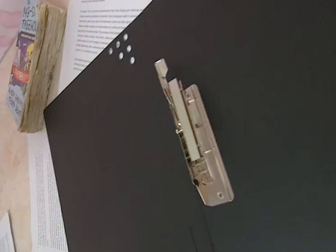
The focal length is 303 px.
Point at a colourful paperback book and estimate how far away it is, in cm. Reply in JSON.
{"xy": [34, 67], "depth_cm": 46.7}
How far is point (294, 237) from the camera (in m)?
0.213
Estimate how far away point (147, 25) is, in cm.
33.0
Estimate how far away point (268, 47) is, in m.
0.230
